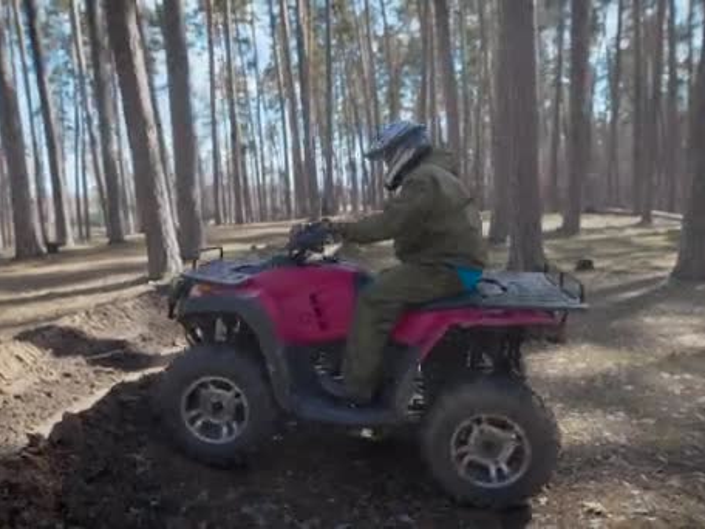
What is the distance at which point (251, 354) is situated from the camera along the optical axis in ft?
12.7

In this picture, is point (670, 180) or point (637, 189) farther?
point (670, 180)

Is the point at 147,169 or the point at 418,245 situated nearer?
the point at 418,245

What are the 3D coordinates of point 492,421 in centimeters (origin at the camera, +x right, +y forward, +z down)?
(77, 354, 87)

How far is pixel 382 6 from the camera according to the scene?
1240 inches

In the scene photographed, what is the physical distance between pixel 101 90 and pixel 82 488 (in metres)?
17.5

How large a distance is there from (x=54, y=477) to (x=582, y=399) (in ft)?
14.0

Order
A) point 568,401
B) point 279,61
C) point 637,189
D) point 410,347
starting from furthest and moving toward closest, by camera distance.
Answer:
point 279,61 → point 637,189 → point 568,401 → point 410,347

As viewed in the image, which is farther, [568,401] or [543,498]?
[568,401]

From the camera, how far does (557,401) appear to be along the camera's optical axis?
18.3 ft

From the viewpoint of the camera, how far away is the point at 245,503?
344 cm

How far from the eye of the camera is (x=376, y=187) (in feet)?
115

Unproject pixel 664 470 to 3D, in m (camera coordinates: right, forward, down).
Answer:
(1.97, 4.12, 1.31)

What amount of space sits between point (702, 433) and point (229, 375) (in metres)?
3.52

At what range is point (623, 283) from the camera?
10.9 meters

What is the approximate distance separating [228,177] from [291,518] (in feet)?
140

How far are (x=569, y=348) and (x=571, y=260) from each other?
22.1ft

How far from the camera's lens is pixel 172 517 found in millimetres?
3222

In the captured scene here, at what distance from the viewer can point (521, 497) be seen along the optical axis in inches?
138

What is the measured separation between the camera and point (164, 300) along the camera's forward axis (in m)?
8.92

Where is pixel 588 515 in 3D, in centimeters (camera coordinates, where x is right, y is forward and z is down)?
(129, 356, 138)

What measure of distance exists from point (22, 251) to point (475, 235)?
568 inches

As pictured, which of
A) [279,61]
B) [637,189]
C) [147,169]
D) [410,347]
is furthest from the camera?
[279,61]
